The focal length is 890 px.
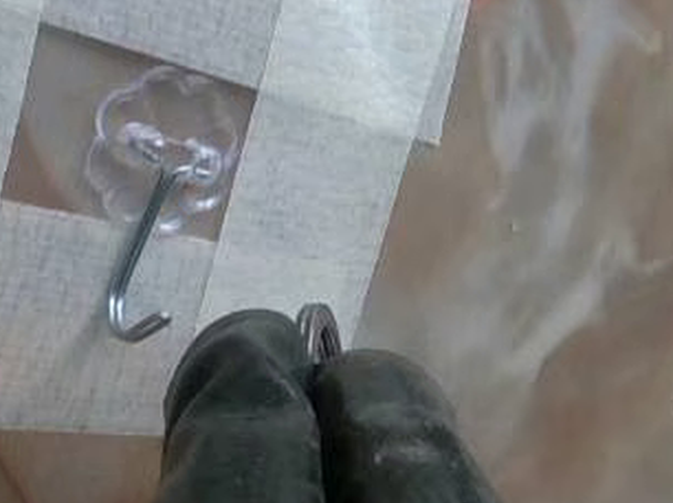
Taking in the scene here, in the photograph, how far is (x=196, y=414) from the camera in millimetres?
83

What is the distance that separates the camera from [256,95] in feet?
0.428

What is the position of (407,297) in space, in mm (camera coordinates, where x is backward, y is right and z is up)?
(-164, 13, -9)

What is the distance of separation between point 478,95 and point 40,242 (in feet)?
0.260

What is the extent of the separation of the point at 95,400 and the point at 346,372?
1.93 inches

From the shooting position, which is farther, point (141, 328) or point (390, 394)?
point (141, 328)

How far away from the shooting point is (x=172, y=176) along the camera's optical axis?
127 mm

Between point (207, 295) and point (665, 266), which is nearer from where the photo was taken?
point (207, 295)

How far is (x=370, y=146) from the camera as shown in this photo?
0.480ft

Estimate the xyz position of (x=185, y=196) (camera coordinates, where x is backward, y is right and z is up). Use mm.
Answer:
(-129, -22, 8)

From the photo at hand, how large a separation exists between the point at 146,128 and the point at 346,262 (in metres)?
0.045

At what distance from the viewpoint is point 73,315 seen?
0.407 ft

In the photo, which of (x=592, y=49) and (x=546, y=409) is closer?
(x=592, y=49)

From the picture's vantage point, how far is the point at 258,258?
0.461 feet

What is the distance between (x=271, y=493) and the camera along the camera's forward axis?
0.202 ft

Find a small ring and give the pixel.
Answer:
[315,328]

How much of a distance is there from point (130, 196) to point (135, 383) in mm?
30

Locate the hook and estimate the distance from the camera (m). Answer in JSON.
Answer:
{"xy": [144, 233], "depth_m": 0.127}

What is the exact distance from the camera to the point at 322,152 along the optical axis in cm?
14.1
